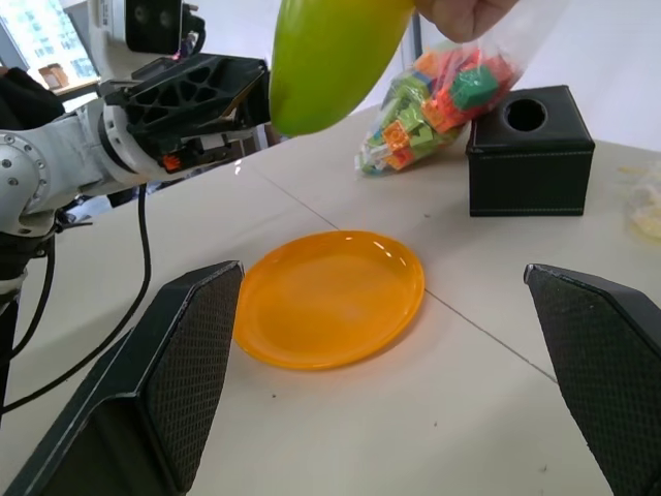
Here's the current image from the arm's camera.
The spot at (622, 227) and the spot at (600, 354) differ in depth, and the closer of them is the spot at (600, 354).
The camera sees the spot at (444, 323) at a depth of 35.7 cm.
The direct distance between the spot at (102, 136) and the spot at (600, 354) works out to 27.3 cm.
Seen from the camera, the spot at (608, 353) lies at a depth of 7.1 cm.
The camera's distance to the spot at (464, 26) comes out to 18.2 cm.
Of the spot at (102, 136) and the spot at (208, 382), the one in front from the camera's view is the spot at (208, 382).
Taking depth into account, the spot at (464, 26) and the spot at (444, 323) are 24.5 cm apart.
